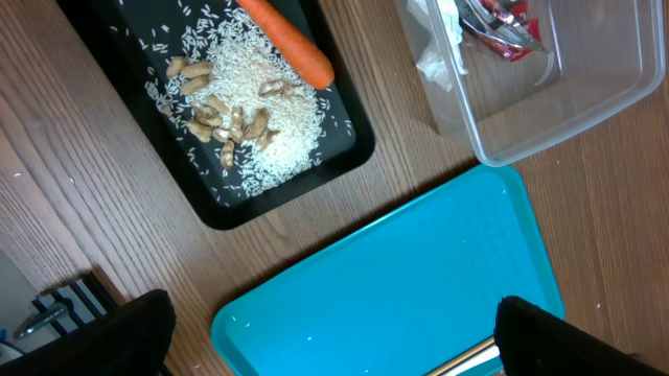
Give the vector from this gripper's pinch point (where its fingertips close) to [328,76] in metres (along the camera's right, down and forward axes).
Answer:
(-0.006, -0.139, 0.223)

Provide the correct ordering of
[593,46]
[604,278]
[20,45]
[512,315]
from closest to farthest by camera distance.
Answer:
[512,315] → [20,45] → [593,46] → [604,278]

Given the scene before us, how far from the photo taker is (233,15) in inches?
12.17

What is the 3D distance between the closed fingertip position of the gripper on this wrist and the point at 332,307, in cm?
34.3

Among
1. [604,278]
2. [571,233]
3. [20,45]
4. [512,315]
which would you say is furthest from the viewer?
[604,278]

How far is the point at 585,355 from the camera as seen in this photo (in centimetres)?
6.3

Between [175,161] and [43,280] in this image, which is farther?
[43,280]

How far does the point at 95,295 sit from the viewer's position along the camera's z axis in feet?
1.148

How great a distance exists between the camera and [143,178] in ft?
1.111

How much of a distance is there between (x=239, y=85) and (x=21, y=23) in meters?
0.183

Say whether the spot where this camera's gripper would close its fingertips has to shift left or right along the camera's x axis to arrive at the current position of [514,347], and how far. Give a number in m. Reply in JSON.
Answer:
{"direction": "right", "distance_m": 0.047}

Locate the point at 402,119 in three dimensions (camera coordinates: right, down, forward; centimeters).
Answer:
(7.2, -7.5, 36.8)

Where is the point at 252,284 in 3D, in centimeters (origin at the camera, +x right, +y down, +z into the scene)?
(-9.7, 11.1, 39.3)

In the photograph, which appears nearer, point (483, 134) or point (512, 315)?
point (512, 315)

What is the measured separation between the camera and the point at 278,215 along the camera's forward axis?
37.5cm

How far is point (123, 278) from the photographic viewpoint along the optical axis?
0.365 m

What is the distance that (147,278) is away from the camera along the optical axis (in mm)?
370

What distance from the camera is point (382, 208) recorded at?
1.293ft

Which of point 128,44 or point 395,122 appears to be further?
point 395,122

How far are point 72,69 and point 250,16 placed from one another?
166mm

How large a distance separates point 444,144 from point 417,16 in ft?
0.456

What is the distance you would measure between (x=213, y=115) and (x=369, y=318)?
0.305m

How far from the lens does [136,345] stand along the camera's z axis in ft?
0.258

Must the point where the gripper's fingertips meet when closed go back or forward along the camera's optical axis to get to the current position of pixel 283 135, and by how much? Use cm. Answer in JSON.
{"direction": "forward", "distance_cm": 24.8}

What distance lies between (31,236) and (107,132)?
0.134 meters

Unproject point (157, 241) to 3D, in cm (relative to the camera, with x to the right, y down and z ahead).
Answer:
(-19.0, 5.6, 36.0)

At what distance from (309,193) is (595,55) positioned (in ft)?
1.076
